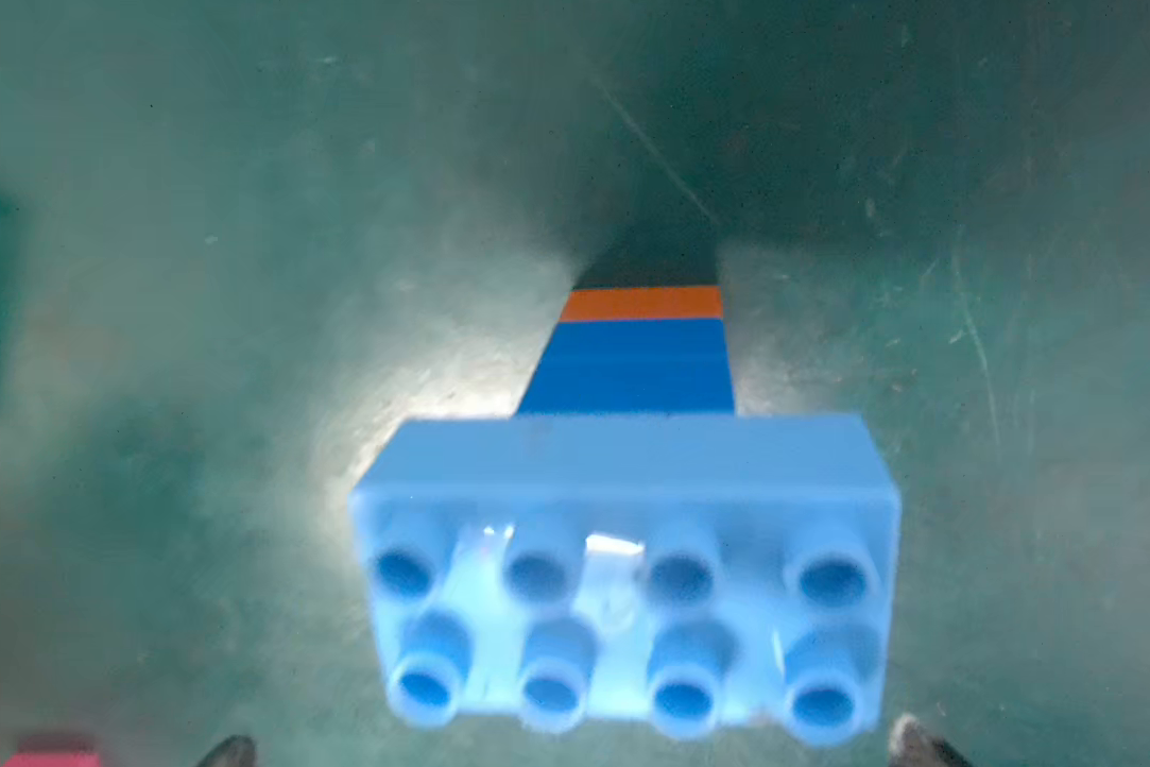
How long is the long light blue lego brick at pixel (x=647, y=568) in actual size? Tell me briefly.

Roughly 0.061 m at its longest.

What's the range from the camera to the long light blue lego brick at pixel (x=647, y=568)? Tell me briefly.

0.082 m, roughly.

